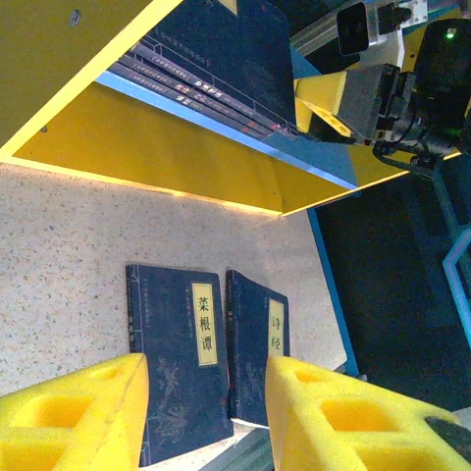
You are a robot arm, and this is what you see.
To line the navy book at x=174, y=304 up with the gripper, the robot's other arm would have to move it in this image to the right.
The yellow label at x=202, y=291 reaches the navy book at x=174, y=304 after moving, by the camera's directions, 1.2 inches to the left, 0.3 inches down and 1.5 inches back.
